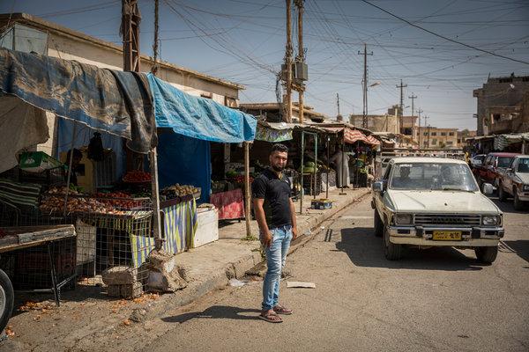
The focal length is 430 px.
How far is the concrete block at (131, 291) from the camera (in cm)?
534.4
